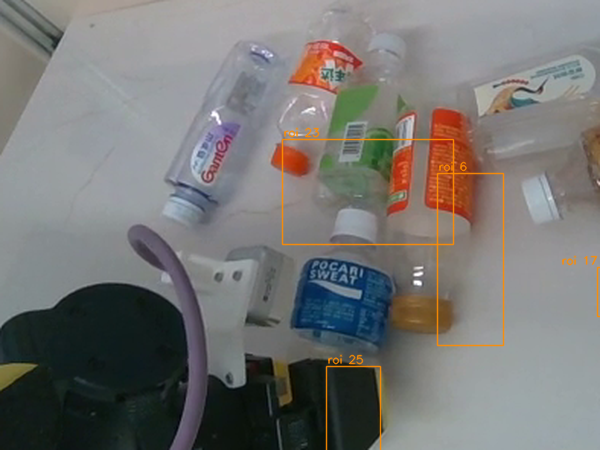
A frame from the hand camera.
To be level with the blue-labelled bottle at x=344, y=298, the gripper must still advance 24.3 centimeters.
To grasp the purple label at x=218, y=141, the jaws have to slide left.
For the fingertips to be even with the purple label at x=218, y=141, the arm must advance 41.2 centimeters.
